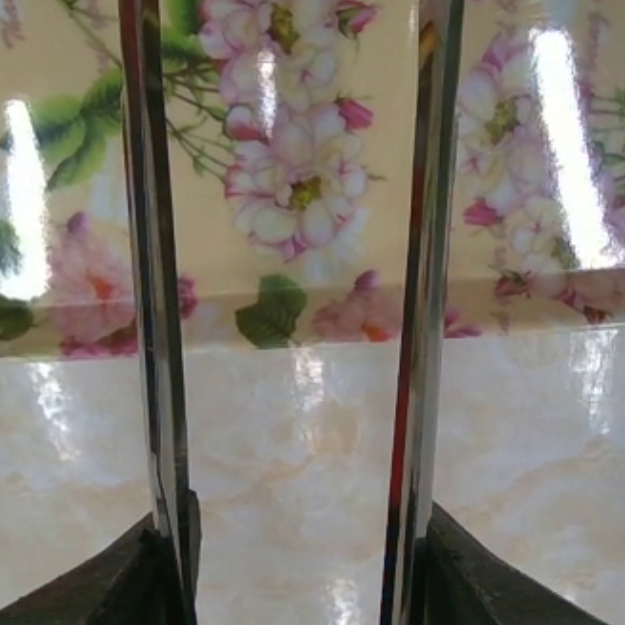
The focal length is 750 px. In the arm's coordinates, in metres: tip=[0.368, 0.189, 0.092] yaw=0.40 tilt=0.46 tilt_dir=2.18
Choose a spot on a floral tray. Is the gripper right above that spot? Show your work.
Floral tray: at (622, 64)
Spot straight below the gripper: (329, 367)
Offset right in the image ≈ 0.067 m
Offset up in the image ≈ 0.082 m
Image right, in the arm's axes = (cos(yaw), sin(yaw)) = (cos(0.40), sin(0.40)) = (0.921, 0.389)
Image up, in the arm's axes = (-sin(yaw), cos(yaw)) = (-0.389, 0.921)
Move = offset right · image right + offset up · image up = 0.067 · (0.921, 0.389) + 0.082 · (-0.389, 0.921) = (0.030, 0.102) m
Goal = tip + move = (0.368, 0.189) + (0.030, 0.102) = (0.398, 0.291) m
Length of the move = √(0.030² + 0.102²) = 0.106 m
Lined up (within 0.02 m)? 0.106 ≥ 0.02, so no
